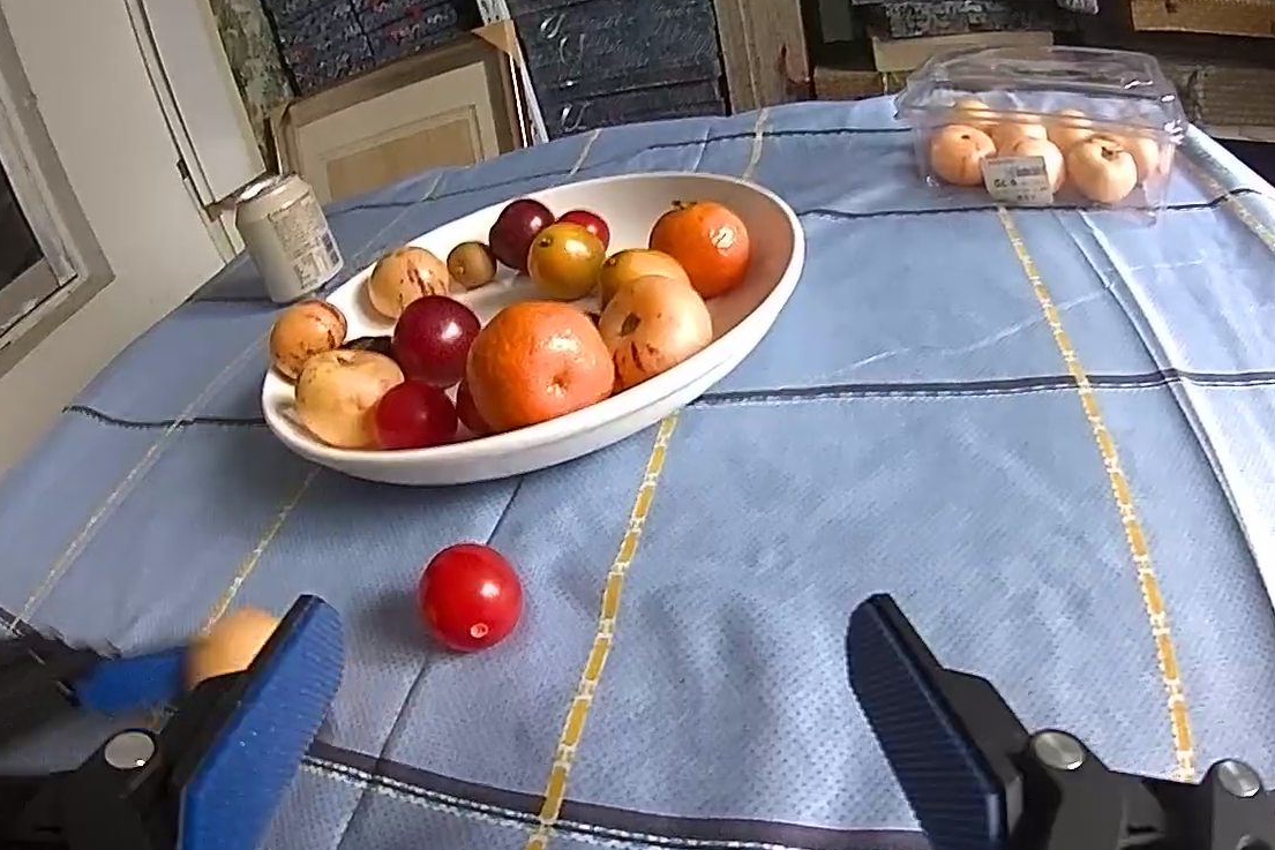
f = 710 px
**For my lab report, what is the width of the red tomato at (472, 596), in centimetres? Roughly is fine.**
roughly 3 centimetres

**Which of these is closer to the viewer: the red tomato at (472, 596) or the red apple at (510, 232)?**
Closer: the red tomato

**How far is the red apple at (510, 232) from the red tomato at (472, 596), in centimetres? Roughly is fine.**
Roughly 25 centimetres in a straight line.

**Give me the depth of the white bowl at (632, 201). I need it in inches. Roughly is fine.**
Roughly 16 inches.

